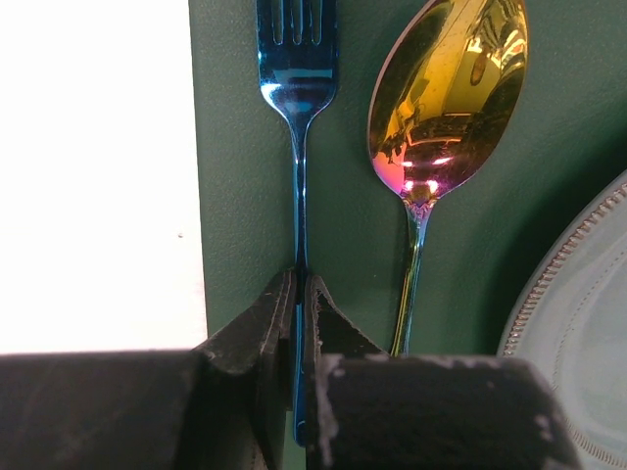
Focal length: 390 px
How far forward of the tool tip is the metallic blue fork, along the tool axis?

That'd be 2.9 centimeters.

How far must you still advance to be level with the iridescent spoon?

1.2 centimeters along the approach axis.

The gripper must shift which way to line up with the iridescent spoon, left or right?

For the iridescent spoon, it's right.

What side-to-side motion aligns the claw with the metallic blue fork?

For the metallic blue fork: 0.2 centimeters left.

